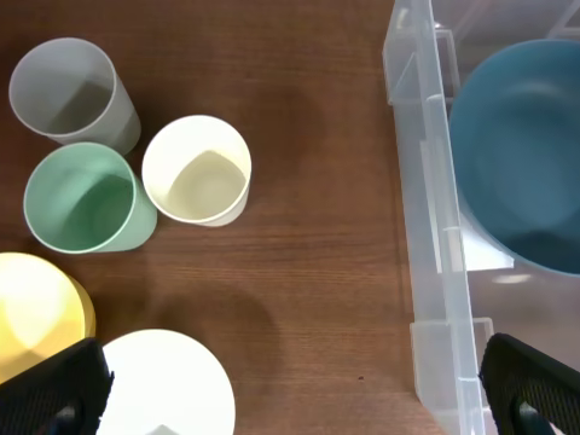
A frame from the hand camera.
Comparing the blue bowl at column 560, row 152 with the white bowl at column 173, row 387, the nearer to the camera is the white bowl.
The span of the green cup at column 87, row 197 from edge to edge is 7.8cm.
